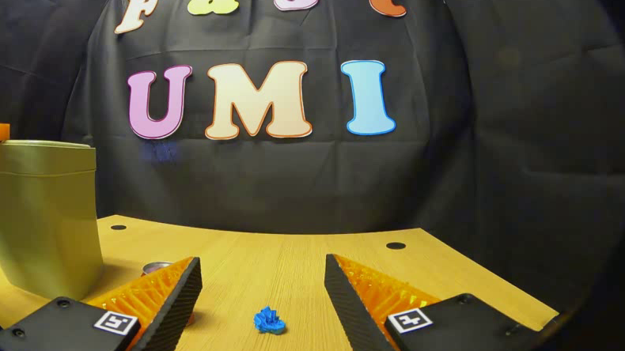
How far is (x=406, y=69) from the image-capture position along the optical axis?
82.5 cm

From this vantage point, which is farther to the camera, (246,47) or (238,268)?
(246,47)

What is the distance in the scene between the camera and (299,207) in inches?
31.63

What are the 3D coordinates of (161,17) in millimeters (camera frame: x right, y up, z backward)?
(-617, 795, -800)

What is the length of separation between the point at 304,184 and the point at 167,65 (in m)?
0.715

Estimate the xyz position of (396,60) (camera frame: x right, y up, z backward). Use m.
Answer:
(0.324, 0.457, -0.826)

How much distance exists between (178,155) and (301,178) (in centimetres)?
42.1

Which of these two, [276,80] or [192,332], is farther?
[276,80]

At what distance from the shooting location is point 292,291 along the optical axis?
0.426 meters

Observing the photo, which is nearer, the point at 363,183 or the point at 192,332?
the point at 192,332

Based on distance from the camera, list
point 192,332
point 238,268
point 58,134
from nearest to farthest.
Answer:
1. point 192,332
2. point 238,268
3. point 58,134

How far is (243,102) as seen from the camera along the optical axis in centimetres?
78.3

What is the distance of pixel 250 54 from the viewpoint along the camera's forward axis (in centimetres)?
79.5

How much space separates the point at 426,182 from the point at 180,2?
51.06 inches

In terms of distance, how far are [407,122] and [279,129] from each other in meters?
0.419

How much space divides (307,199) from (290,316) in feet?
1.590

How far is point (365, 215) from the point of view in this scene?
0.818m

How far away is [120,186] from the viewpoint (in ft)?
2.596

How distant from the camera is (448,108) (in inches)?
32.61

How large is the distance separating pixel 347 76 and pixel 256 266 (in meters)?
0.698

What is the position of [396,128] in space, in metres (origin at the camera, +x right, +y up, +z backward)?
(0.279, 0.169, -0.808)

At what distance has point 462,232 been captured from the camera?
2.795 ft

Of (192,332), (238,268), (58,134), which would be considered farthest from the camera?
(58,134)
